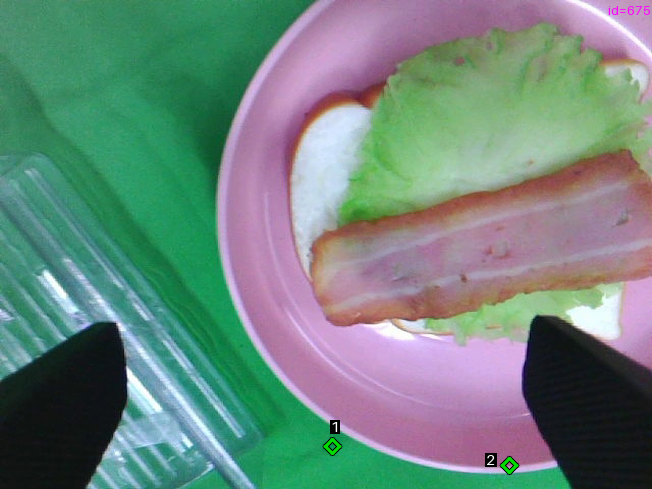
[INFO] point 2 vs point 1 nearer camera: point 2
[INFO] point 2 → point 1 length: 8 centimetres
